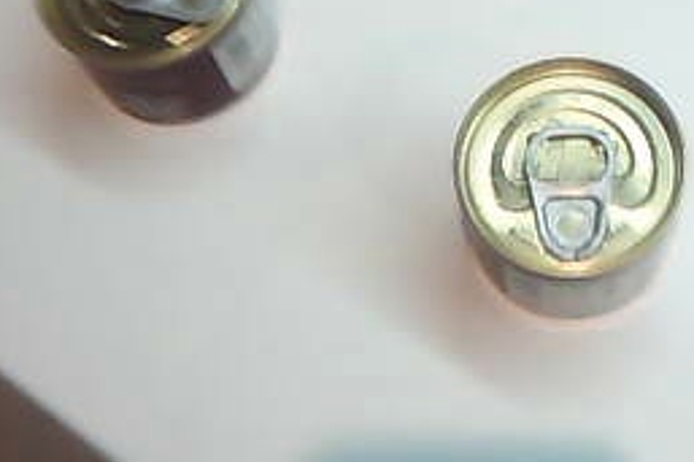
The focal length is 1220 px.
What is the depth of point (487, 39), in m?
0.348
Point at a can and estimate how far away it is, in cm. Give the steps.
Position in the image: (568, 152)
Edge pixels: (568, 58), (568, 317)
Size in the image = 317 - 58 = 259 px
Physical size ≈ 6.3 cm
Depth = focal length · physical size / size in the image = 1220 · 6.3 / 259 = 29.7 cm
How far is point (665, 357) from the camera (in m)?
0.303
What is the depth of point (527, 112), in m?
0.295
